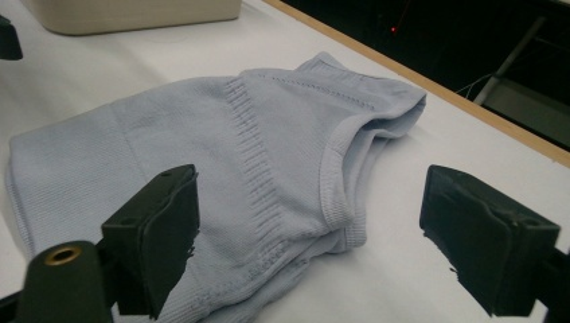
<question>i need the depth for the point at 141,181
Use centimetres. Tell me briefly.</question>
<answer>The distance from the camera to the point at 141,181 is 16.7 centimetres.</answer>
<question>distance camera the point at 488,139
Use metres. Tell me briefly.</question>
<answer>The z-distance from the camera to the point at 488,139 is 0.320 metres.</answer>
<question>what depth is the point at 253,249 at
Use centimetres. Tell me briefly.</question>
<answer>The point at 253,249 lies at roughly 14.7 centimetres from the camera.</answer>
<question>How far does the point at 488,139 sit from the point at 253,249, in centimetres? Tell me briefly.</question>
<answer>distance from the point at 253,249 to the point at 488,139 is roughly 30.5 centimetres</answer>
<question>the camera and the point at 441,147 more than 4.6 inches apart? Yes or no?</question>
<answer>Yes.</answer>
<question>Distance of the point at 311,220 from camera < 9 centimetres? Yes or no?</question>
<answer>No.</answer>
